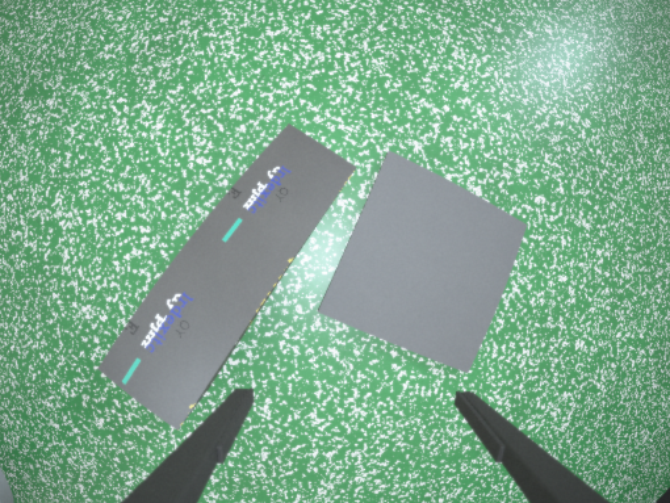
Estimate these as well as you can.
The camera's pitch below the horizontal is 85°.
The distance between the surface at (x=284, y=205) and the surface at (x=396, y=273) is 6.2 cm.
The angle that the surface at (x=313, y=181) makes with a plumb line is 71°.
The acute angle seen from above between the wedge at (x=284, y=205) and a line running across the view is 56°.
